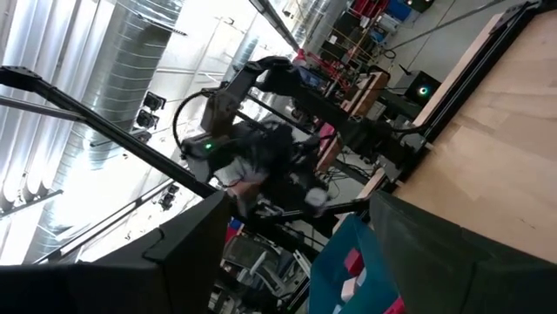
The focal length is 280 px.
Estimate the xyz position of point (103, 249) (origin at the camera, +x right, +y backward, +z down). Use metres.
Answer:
(-2.162, -3.482, 1.165)

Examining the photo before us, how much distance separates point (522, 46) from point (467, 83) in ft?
0.345

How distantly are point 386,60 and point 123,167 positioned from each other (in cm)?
465.6

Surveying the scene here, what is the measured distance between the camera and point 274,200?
451mm

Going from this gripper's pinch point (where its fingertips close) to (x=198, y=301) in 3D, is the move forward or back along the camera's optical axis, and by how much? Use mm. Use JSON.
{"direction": "back", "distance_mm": 32}

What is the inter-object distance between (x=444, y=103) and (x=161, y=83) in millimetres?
3629

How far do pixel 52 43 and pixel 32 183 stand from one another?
1141mm

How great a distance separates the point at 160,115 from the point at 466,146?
4.014m

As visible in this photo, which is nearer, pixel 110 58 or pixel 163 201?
pixel 110 58

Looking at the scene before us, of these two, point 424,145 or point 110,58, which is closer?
point 424,145

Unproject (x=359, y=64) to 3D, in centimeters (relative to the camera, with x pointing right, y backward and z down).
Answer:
(151.0, -521.7, -167.7)

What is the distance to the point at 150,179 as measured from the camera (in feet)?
13.139

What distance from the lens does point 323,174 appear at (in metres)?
2.103

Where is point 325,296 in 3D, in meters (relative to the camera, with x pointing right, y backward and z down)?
(0.110, -0.646, 0.325)

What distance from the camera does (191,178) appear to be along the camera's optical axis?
78.1 centimetres

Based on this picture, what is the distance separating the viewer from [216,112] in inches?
18.93

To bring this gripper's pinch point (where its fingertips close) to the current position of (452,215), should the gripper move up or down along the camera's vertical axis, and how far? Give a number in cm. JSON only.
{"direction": "down", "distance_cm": 7.7}

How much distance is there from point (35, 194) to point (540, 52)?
3.046 meters

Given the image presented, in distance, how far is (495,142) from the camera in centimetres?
44.6

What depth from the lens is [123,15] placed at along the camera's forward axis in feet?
7.290

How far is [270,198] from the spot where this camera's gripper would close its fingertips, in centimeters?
34.5

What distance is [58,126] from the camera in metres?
2.172

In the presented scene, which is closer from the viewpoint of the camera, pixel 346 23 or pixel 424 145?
pixel 424 145

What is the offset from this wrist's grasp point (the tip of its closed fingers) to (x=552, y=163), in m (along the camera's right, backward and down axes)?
(0.319, -0.227, -0.008)

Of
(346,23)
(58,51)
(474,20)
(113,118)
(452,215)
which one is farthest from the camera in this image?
(346,23)

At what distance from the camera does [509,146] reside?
0.413 meters

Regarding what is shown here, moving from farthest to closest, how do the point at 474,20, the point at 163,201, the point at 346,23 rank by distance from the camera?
the point at 346,23 → the point at 163,201 → the point at 474,20
